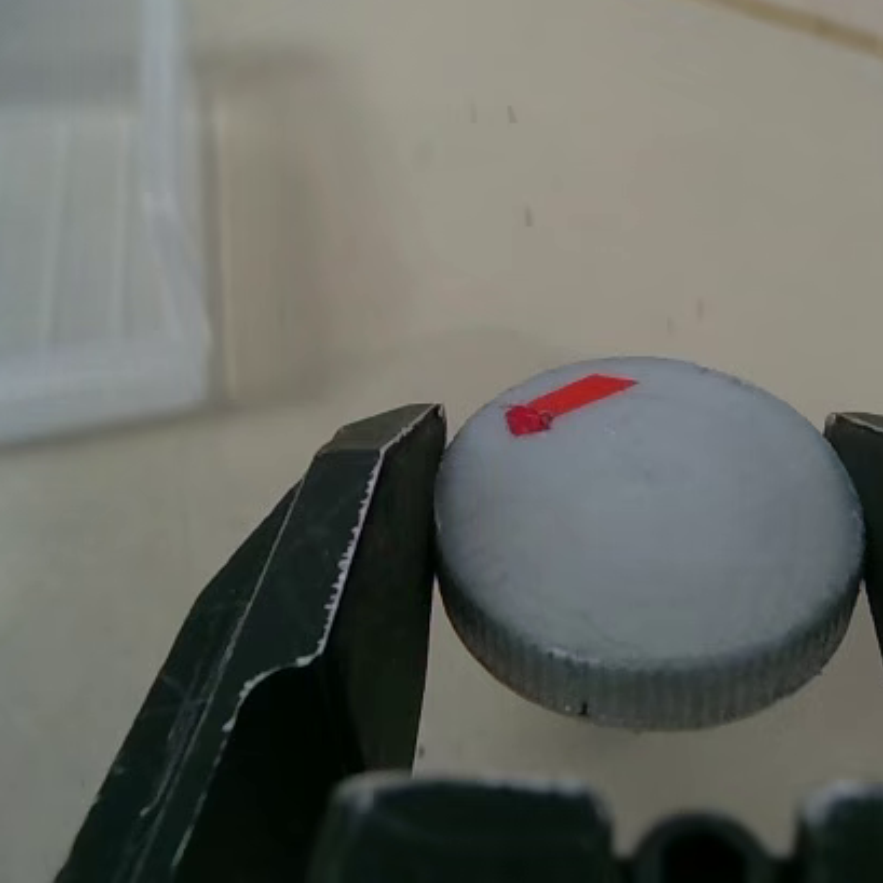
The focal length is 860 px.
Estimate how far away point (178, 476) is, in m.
0.146
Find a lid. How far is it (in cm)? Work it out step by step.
Position in the image: (644, 538)
Edges: (437, 542), (862, 542)
Size in the image = 862 - 437 = 425 px
Physical size: about 4.3 cm
Depth = focal length * physical size / size in the image = 860 * 4.3 / 425 = 8.7 cm
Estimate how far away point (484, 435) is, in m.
0.096
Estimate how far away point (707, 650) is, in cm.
7.4
